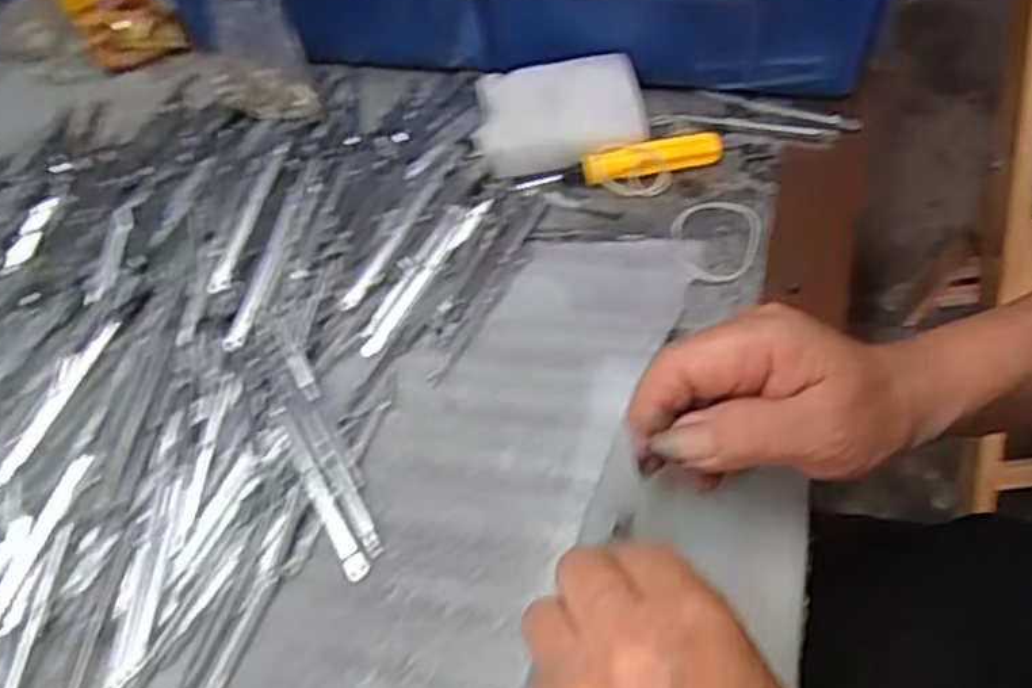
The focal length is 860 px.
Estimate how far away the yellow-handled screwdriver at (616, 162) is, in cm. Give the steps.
Edges: (517, 185), (723, 144)
True size across the view ≈ 10.7 cm
Size in the image = √((723 − 517)² + (185 − 144)²) = 210 px
Distance = focal length × true size ÷ size in the image = 860 × 10.7 ÷ 210 = 43.8 cm
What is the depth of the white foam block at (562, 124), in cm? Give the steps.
Edges: (475, 135), (645, 105)
True size across the view ≈ 9.2 cm
Size in the image = √((645 − 475)² + (135 − 105)²) = 173 px
Distance = focal length × true size ÷ size in the image = 860 × 9.2 ÷ 173 = 45.7 cm
